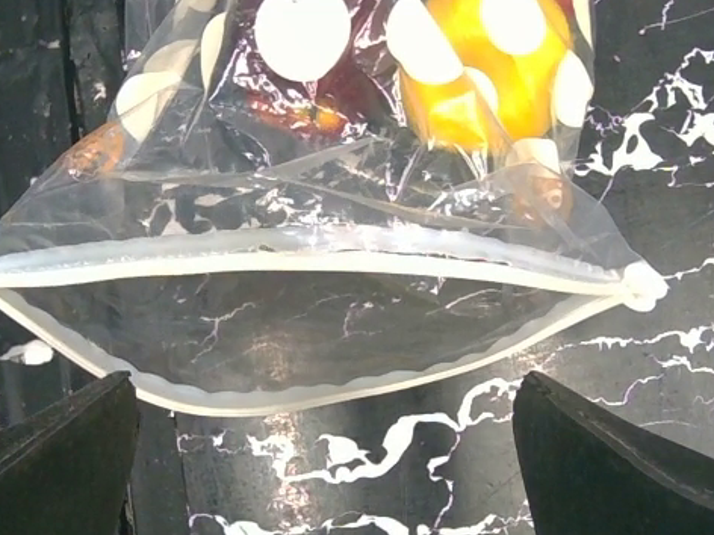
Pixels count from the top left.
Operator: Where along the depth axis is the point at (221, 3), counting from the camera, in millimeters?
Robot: roughly 214 millimeters
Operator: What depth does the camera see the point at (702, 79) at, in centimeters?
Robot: roughly 31.6 centimeters
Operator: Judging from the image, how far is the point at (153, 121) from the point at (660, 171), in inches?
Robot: roughly 9.0 inches
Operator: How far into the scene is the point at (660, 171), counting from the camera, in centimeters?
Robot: roughly 31.1 centimeters
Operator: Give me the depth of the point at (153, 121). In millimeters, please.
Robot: roughly 215 millimeters
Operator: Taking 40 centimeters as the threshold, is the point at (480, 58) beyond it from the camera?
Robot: no
